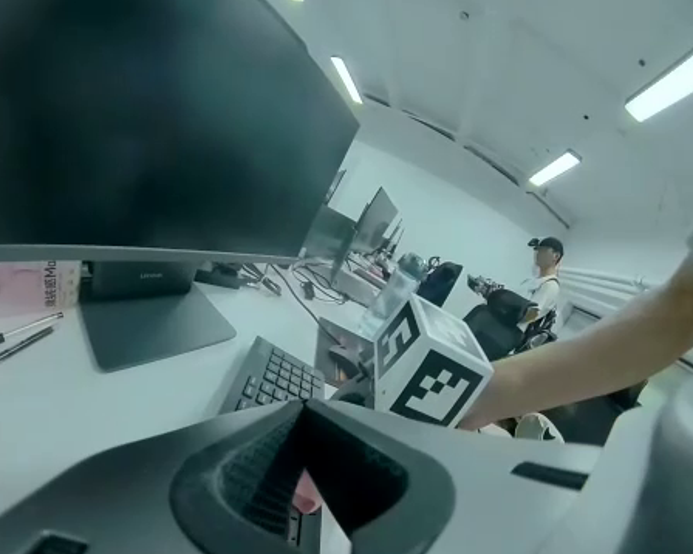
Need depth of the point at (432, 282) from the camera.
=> 7.3 feet
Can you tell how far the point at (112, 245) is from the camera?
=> 0.5 feet
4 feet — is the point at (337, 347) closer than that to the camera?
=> yep
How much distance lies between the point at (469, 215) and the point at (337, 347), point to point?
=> 16.1 feet
